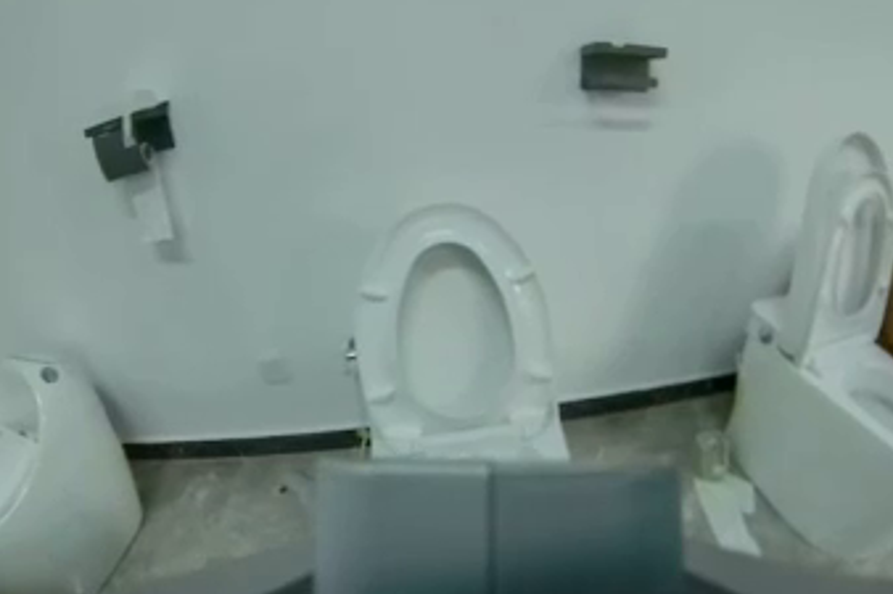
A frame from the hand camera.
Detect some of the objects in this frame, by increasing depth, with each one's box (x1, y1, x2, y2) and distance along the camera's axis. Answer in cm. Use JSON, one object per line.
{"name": "white toilet", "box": [354, 206, 568, 462], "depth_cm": 72.6}
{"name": "black toilet paper holder", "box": [579, 42, 668, 92], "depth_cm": 74.0}
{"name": "white toilet paper", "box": [129, 164, 174, 246], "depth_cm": 74.1}
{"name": "white toilet paper", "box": [695, 475, 761, 557], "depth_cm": 95.9}

